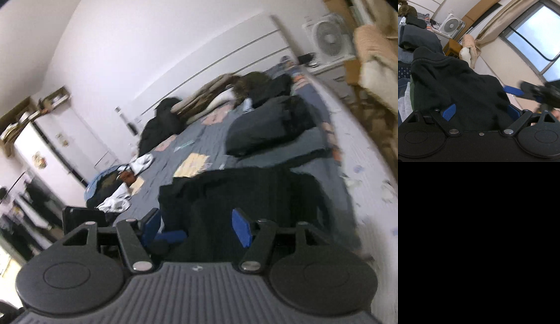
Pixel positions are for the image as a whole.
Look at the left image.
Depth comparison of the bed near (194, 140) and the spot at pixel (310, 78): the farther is the bed near (194, 140).
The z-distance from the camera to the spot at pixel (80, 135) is 8 feet.
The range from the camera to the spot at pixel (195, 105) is 4 feet.
